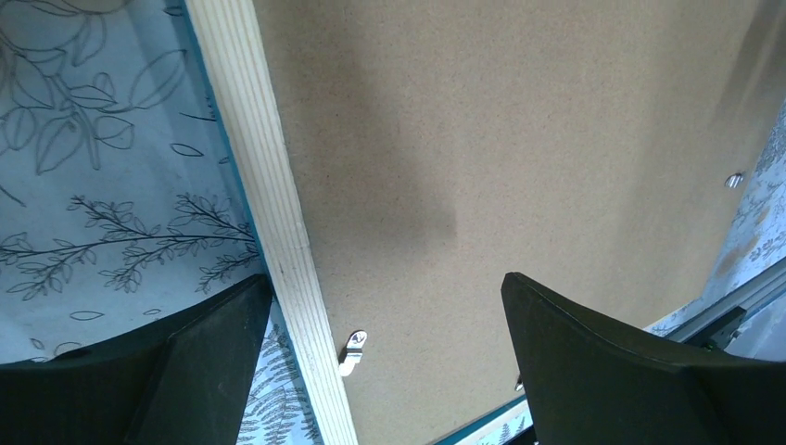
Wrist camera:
How long is a straight line from the fingertips to the brown backing board @ (522,134)?
0.090 metres
Q: how far are the fingertips from the metal clip @ (350,356)?
0.062 metres
